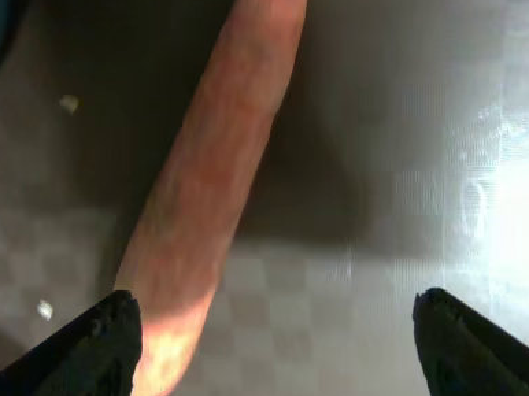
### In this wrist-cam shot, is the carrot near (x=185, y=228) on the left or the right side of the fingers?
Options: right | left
left

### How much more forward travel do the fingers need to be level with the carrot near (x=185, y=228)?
2.3 centimetres

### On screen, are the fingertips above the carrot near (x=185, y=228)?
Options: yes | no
no

